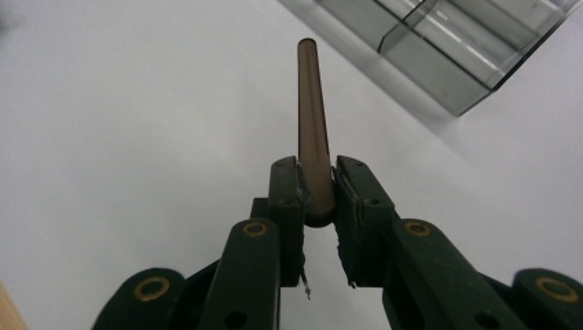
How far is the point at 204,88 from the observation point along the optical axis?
19.6cm

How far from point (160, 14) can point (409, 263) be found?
23.0 centimetres

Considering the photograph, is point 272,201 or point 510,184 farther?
point 510,184

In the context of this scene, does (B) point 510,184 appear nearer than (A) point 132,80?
Yes

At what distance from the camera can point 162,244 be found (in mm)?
175

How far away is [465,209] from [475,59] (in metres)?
0.095

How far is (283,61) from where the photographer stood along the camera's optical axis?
0.198m

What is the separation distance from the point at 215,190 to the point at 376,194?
0.122 meters

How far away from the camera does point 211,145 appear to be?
0.187 m

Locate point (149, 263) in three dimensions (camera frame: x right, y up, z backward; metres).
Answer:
(-0.082, -0.057, -0.173)

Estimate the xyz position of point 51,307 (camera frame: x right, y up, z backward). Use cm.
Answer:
(-13.7, -8.2, -17.0)

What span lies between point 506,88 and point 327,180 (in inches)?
6.35

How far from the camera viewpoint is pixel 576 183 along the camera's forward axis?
0.561 ft

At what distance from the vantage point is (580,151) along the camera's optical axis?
175 millimetres

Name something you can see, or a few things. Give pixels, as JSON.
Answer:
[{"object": "brown tapered stick", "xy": [314, 103]}]

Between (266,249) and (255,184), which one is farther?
(255,184)

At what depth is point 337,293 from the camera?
16.4cm

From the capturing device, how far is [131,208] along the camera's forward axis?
0.180m
